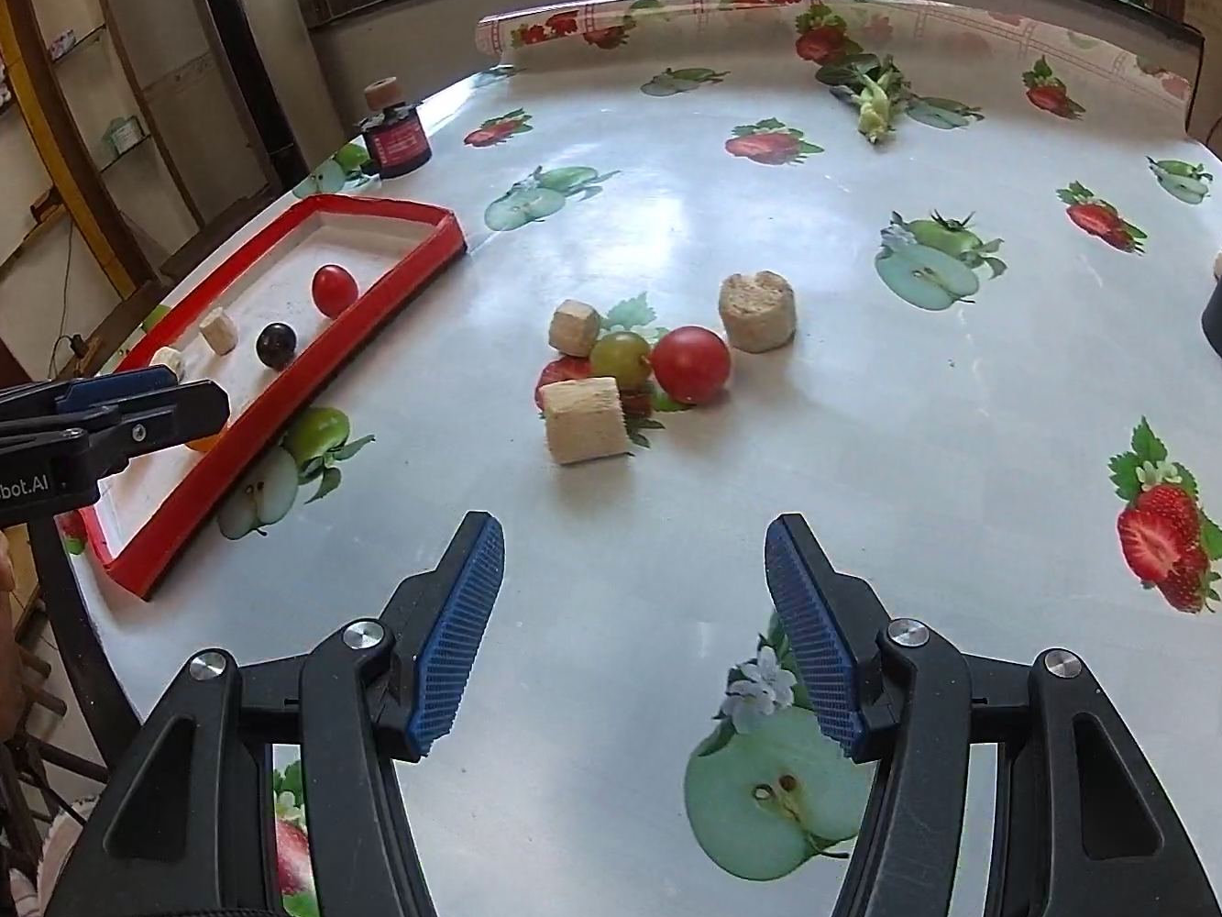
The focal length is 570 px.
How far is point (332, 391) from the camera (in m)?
0.280
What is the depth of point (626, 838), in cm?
12.7
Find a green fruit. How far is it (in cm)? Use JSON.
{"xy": [618, 357], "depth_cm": 23.7}
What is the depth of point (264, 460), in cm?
25.2
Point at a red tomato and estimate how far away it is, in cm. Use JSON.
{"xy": [689, 357], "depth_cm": 22.4}
